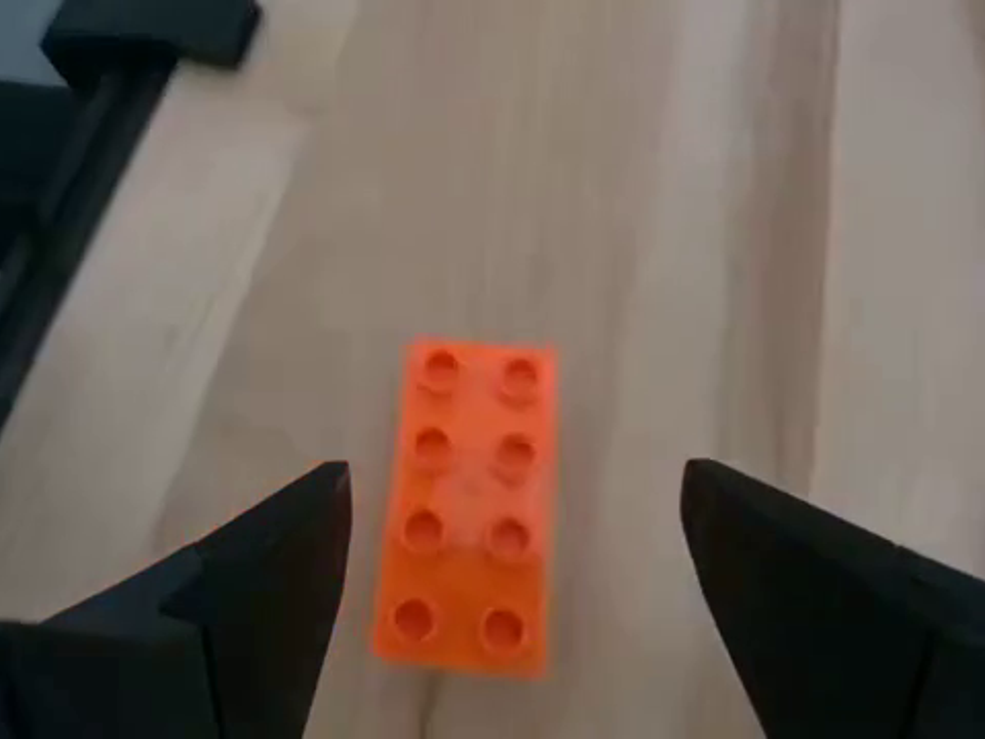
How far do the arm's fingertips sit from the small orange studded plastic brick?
0.8 inches
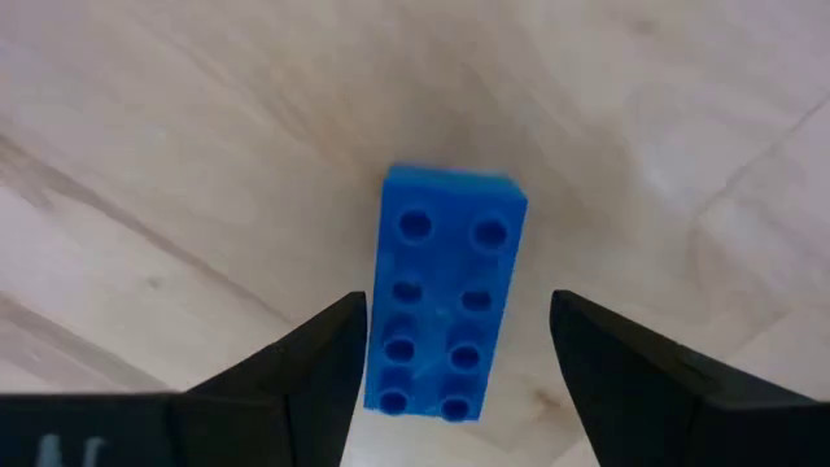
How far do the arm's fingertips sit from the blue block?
0.3 inches
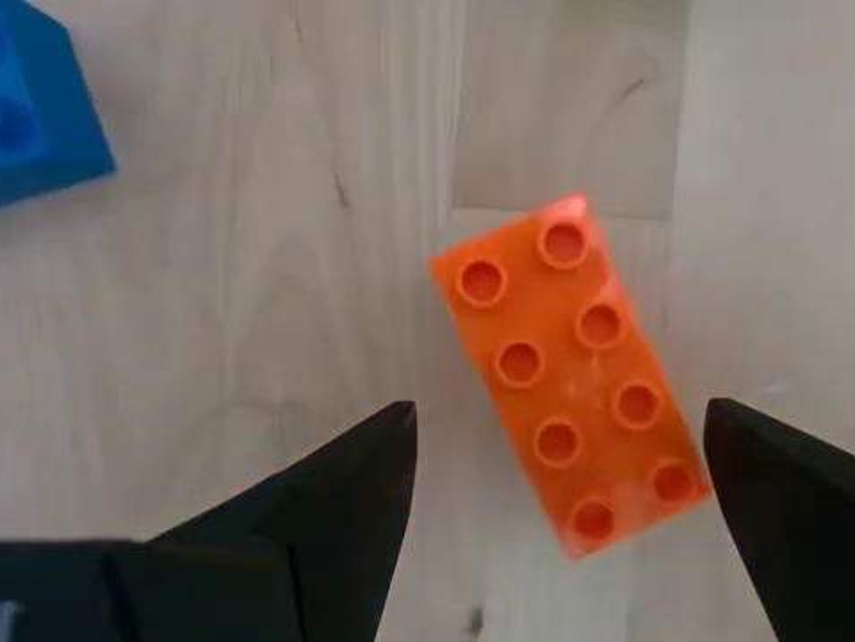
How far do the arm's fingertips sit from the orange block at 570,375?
0.4 inches
